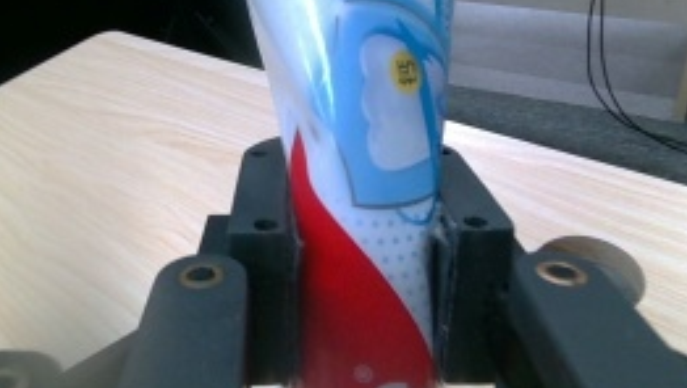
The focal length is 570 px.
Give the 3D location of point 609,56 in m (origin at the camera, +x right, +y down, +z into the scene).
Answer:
(0.597, -0.313, 1.317)

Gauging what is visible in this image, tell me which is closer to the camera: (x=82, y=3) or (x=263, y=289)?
(x=263, y=289)

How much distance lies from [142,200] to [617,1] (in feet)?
3.864

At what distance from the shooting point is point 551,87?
4.761 feet

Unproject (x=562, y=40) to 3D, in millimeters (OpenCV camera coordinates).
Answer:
(507, -360, 1350)

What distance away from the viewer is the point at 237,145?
1.329 feet

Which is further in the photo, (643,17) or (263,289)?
(643,17)

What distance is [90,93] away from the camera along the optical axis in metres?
0.504

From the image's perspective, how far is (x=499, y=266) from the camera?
0.081m

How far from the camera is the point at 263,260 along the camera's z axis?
78 mm

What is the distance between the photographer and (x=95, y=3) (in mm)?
989

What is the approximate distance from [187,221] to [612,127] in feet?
4.131

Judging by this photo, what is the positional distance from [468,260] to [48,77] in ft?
1.886

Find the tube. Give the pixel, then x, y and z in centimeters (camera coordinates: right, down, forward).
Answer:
(357,100), at (0.2, -1.3, 7.9)

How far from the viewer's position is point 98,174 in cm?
40.5

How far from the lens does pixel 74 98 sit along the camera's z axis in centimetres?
50.0

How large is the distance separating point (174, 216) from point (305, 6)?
302mm

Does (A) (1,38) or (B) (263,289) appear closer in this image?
(B) (263,289)
